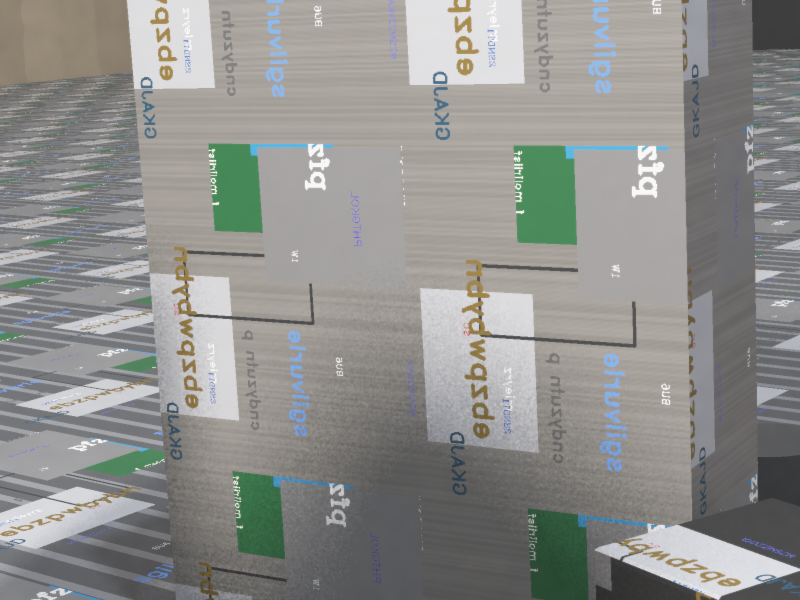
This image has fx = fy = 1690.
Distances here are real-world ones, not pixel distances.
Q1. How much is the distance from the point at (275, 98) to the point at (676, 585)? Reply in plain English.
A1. Around 20.1 cm, point to point.

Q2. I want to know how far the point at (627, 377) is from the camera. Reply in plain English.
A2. About 48.3 cm.

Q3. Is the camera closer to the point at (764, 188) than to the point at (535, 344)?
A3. no

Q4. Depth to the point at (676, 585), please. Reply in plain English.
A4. 42.1 cm, roughly.

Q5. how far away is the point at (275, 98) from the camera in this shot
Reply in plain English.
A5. Estimated at 52.6 cm.

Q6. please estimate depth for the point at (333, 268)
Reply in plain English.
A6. Roughly 52.7 cm.

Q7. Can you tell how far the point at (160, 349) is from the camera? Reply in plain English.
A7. Approximately 56.9 cm.

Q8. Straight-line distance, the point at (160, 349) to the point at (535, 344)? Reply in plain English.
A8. It's about 14.1 cm.

